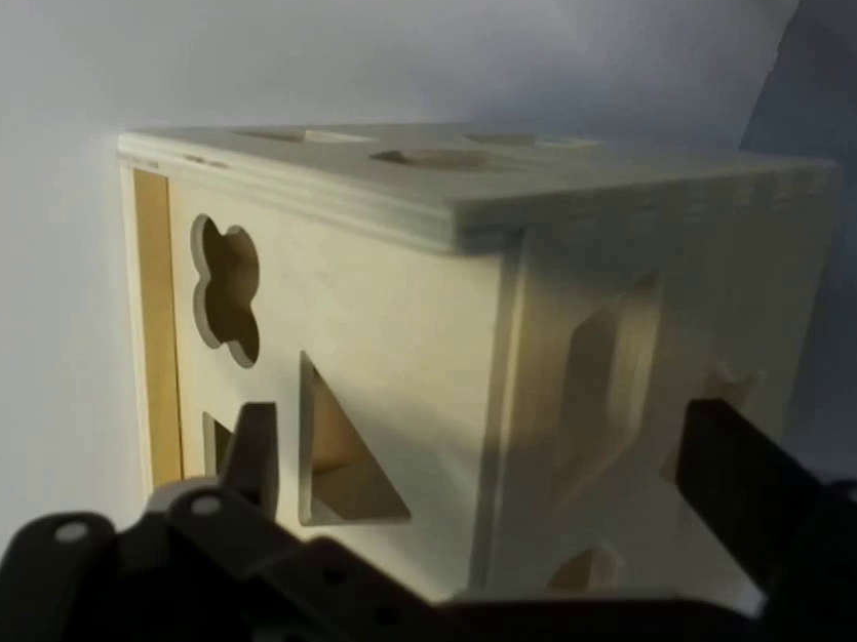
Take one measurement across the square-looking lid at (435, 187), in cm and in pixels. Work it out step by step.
Physical size ≈ 15.0 cm
Edges: (212, 187), (821, 187)
Size in the image = 821 − 212 = 609 px
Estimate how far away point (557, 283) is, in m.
0.14
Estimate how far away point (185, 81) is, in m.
0.22
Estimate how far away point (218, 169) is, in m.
0.18
